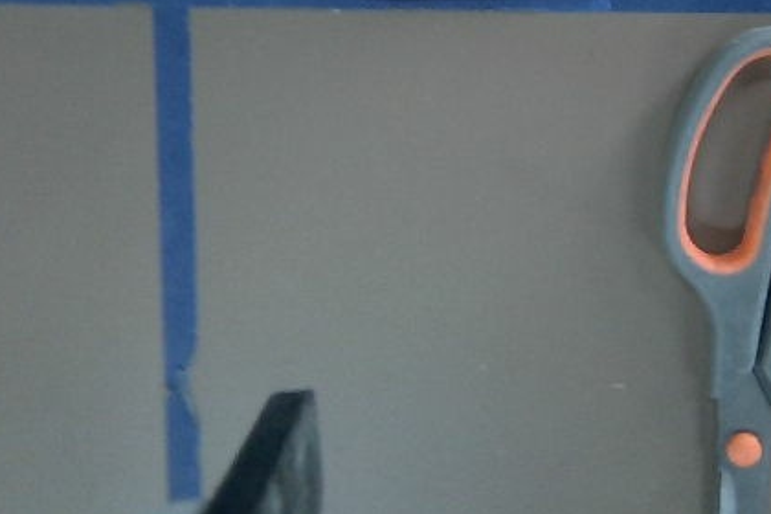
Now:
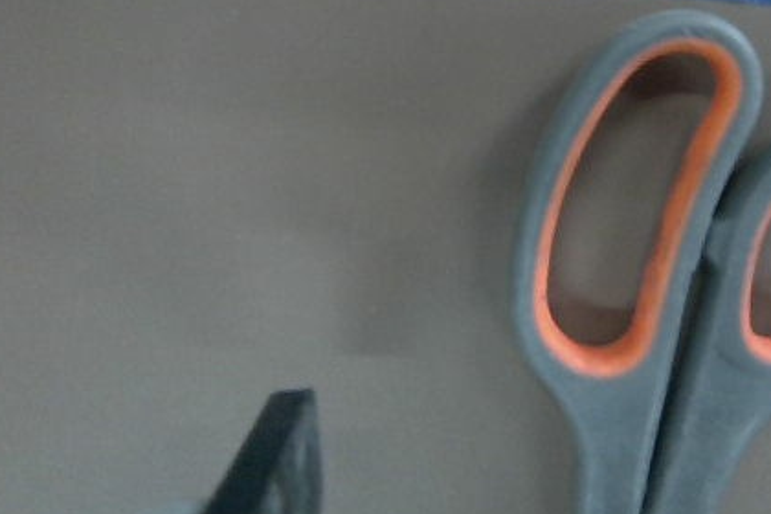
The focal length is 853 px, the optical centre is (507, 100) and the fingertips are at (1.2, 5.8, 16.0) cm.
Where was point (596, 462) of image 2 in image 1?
[724, 329]
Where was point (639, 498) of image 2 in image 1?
[754, 350]
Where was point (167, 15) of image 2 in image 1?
[420, 58]
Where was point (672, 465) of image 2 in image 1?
out of view
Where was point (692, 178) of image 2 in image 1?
out of view
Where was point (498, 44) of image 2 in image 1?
[642, 59]
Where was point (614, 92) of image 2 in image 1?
[724, 87]
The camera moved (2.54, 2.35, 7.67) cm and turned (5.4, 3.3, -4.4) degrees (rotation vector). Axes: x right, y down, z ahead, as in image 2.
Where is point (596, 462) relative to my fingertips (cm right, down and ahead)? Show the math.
In image 1: (724, 329)
Lens distortion: small
With the camera's turn undone = (724, 329) rotated by (-5.4, -3.3, 4.4) degrees = (657, 429)
Shift in x = 657 - 596 = 61 px
Pixels from centre = 657 - 507 = 150 px
Depth = (focal length * move right - pixels from centre * move ahead) / shift = (853 * 2.54 - 150 * 7.67) / 61 = (2166.62 - 1150.5) / 61 = 1016.12 / 61 = 16.7 cm
Right of the camera = (x - centre x) * depth / focal length = (596 - 507) * 16.7 / 853 = 1.7 cm
Down from the camera = (y - centre y) * depth / focal length = (462 - 100) * 16.7 / 853 = 7.1 cm
From the fingertips = (right, down, depth) - fingertips = (1.7, 7.1, 16.7) - (1.2, 5.8, 16.0) = (0.5, 1.3, 0.7) cm
Between the fingers? maybe
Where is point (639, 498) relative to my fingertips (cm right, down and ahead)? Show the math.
In image 1: (754, 350)
Lens distortion: small
With the camera's turn undone = (754, 350) rotated by (-5.4, -3.3, 4.4) degrees = (686, 453)
Shift in x = 686 - 639 = 47 px
Pixels from centre = 686 - 507 = 179 px
Depth = (focal length * move right - pixels from centre * move ahead) / shift = (853 * 2.54 - 179 * 7.67) / 47 = (2166.62 - 1372.93) / 47 = 793.69 / 47 = 16.9 cm
Right of the camera = (x - centre x) * depth / focal length = (639 - 507) * 16.9 / 853 = 2.6 cm
Down from the camera = (y - centre y) * depth / focal length = (498 - 100) * 16.9 / 853 = 7.9 cm
From the fingertips = (right, down, depth) - fingertips = (2.6, 7.9, 16.9) - (1.2, 5.8, 16.0) = (1.4, 2.1, 0.9) cm
Between the fingers? no
